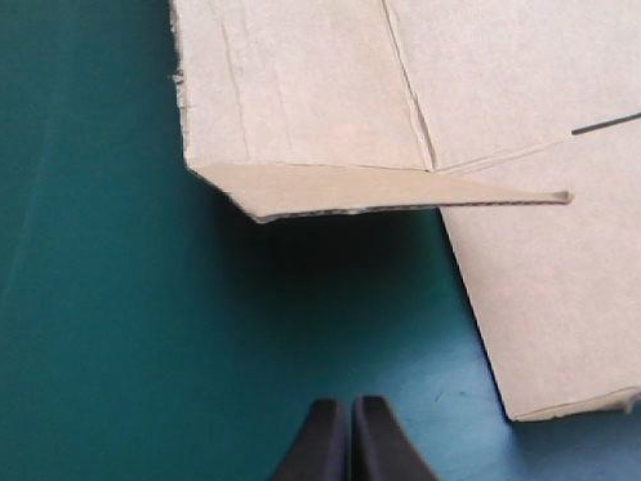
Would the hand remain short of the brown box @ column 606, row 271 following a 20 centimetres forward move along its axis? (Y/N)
N.
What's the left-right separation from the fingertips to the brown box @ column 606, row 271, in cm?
Estimate: 9 centimetres right.
